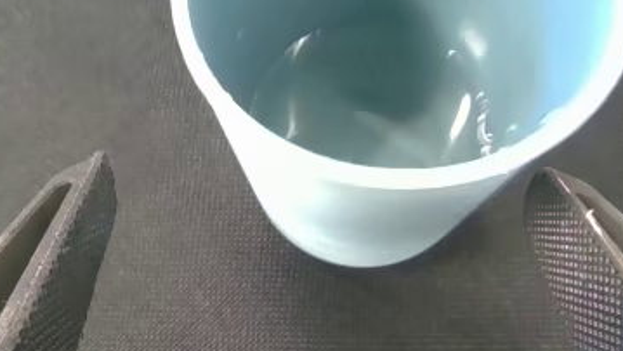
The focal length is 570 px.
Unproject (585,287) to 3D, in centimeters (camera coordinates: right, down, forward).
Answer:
(5.2, 2.1, 10.9)

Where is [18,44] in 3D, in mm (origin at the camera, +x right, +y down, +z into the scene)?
(-107, -48, 201)

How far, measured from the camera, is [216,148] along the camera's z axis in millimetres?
188

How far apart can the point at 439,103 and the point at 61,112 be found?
0.416 ft

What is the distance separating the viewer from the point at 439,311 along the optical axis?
0.172 m

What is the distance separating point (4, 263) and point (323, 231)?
0.208 ft

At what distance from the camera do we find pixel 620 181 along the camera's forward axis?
7.26 inches

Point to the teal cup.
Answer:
(405, 63)

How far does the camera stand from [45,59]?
0.199 metres

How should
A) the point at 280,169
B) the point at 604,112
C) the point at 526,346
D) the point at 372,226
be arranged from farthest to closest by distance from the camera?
1. the point at 604,112
2. the point at 526,346
3. the point at 372,226
4. the point at 280,169

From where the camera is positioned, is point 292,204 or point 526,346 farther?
point 526,346

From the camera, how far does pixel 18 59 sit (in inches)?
7.85

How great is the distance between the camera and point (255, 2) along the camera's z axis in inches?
5.13

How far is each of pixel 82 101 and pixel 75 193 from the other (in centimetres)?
9.5

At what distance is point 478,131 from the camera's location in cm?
15.9

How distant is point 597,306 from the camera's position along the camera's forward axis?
10.4 cm

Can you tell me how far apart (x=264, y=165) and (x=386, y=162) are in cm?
8.5

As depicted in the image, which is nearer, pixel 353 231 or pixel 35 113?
pixel 353 231
